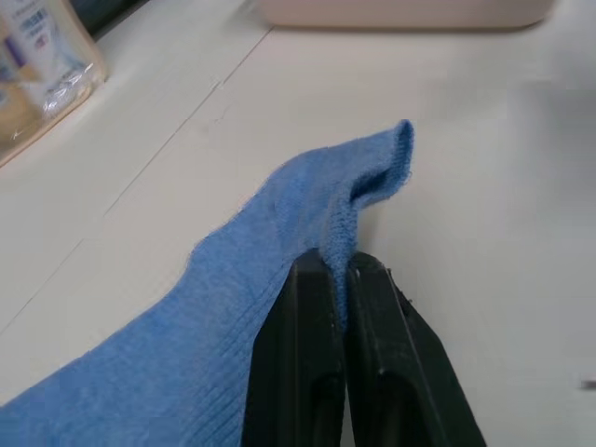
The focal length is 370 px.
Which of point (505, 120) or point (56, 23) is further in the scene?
point (56, 23)

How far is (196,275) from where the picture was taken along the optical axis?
0.470ft

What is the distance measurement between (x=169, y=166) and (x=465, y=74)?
0.625 feet

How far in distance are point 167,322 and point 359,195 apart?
0.087 metres

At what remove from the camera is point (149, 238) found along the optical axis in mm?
187

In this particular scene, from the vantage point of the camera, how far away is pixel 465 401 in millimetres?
57

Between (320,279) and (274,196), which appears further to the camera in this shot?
(274,196)

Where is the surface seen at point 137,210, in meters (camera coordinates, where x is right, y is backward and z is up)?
(-0.089, -0.205, 0.007)

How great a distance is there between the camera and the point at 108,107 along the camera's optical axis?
0.987 ft

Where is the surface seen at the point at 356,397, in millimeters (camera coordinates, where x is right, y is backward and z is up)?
(10, -64, -30)

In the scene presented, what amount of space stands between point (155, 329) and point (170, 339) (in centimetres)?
1.2

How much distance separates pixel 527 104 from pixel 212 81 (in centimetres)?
21.7

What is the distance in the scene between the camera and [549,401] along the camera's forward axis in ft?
0.353

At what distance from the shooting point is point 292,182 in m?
0.149

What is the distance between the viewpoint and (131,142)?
0.842ft

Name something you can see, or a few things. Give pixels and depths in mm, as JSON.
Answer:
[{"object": "light blue sock", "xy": [278, 242], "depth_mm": 135}]

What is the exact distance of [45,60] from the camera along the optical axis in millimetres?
279

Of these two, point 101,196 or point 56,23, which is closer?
point 101,196
